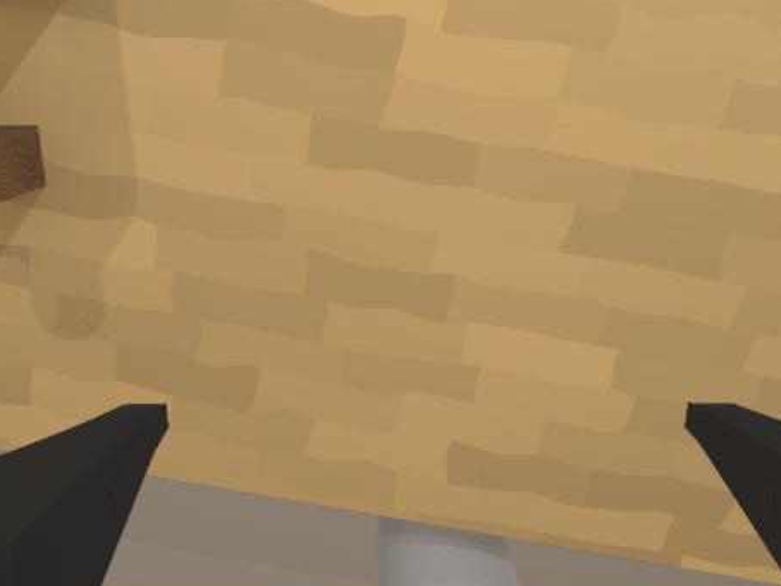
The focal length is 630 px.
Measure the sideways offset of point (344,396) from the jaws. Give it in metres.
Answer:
0.021 metres to the left
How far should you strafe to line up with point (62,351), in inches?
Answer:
6.4 inches to the left
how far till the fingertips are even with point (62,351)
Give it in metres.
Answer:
0.188 metres
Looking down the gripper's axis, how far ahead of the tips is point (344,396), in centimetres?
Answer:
18.4 centimetres
